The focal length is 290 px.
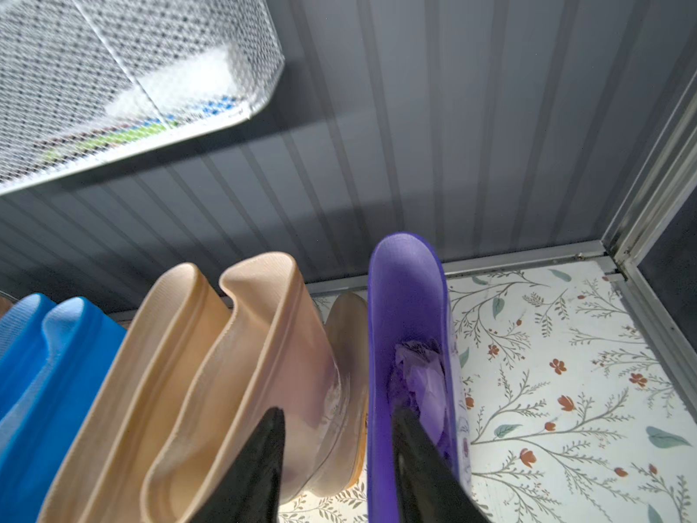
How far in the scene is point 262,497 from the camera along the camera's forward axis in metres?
0.07

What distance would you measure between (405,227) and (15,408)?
0.43 metres

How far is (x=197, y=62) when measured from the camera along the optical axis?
0.19 meters

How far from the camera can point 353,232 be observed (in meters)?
0.46

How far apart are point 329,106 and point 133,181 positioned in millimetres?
292

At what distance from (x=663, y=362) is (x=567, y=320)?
95 mm

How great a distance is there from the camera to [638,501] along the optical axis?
0.950ft

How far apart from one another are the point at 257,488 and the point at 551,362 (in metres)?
0.41

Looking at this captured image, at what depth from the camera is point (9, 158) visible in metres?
0.24

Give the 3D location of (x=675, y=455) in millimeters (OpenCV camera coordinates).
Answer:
(321, 178, 301)

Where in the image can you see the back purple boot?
[407,290]

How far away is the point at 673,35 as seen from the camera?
0.872ft

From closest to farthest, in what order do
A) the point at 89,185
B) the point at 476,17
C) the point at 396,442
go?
the point at 396,442 < the point at 476,17 < the point at 89,185

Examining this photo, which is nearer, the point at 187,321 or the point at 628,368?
the point at 187,321

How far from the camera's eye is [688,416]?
31.4cm

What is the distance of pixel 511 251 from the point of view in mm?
491

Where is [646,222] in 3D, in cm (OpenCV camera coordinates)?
(39.6, -4.8, 40.0)

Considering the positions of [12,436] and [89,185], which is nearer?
[12,436]
